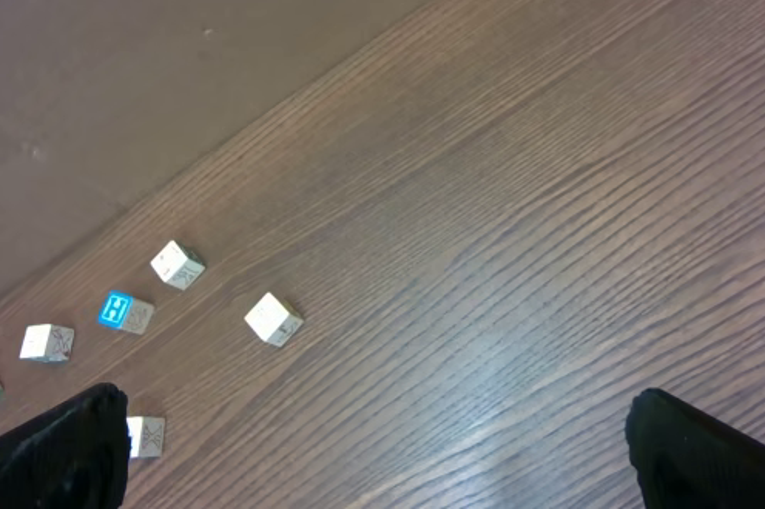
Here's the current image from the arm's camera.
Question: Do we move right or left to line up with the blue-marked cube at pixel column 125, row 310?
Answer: left

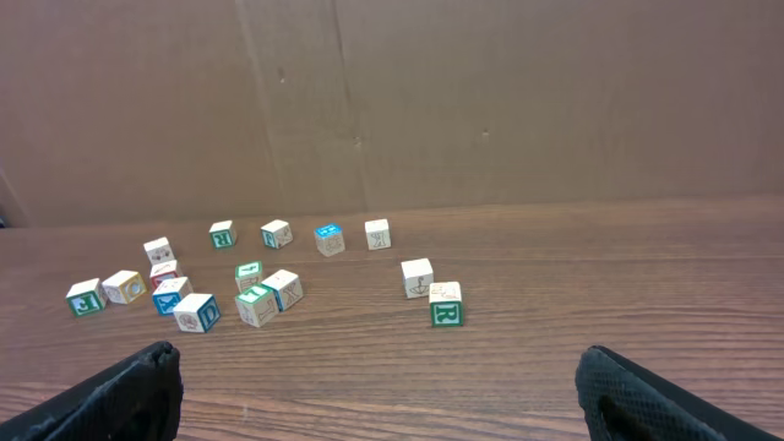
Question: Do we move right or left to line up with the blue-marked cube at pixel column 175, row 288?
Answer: left

